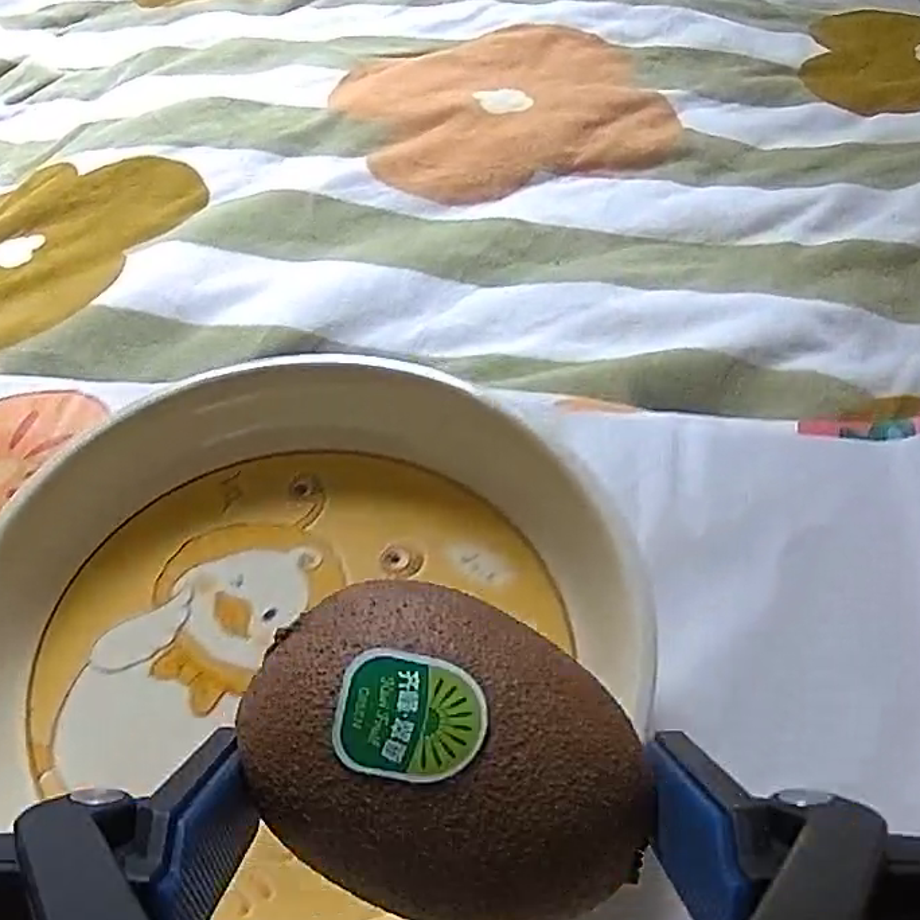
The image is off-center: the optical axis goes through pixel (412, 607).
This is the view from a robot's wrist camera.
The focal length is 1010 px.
Tell me the x, y and z of the fuzzy brown kiwi as seen from the camera, in cm, with x right, y down, z forward. Answer: (0.1, 3.0, 11.9)
